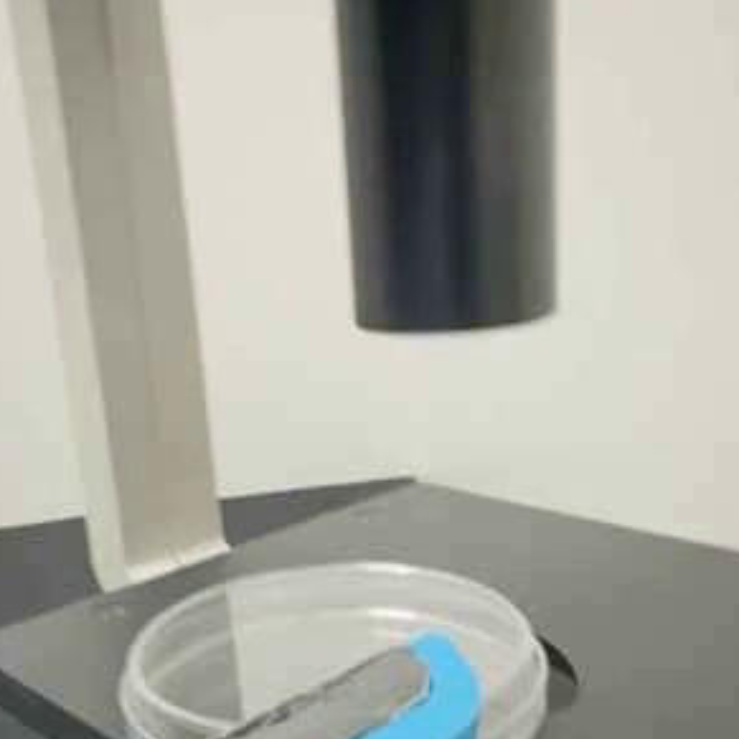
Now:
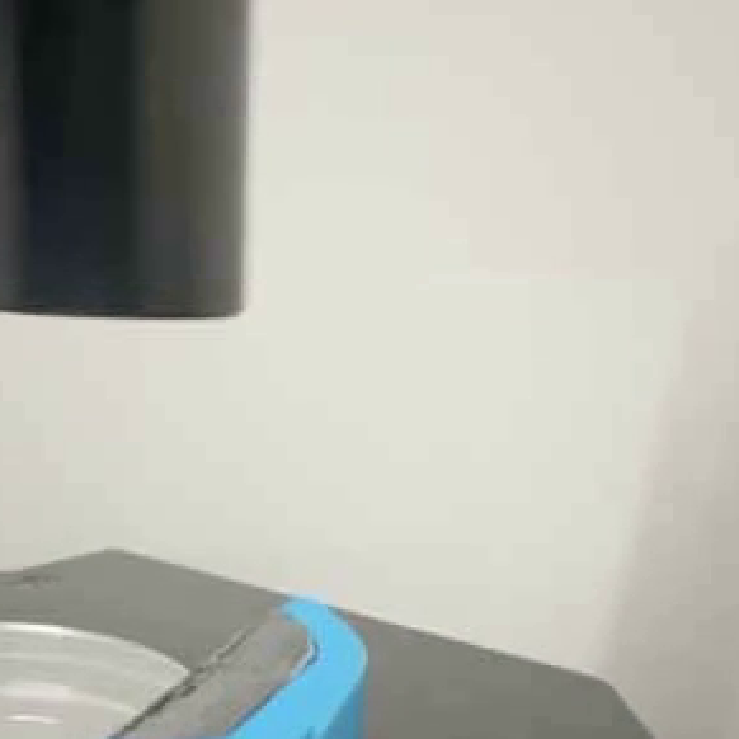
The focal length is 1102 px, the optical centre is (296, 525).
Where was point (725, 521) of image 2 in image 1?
out of view
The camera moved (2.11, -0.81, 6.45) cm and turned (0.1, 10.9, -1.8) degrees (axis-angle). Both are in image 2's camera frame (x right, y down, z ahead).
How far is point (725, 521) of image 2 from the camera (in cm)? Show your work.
Match in image 1: out of view, so can't triangulate
Estimated depth ≈ 63.7 cm
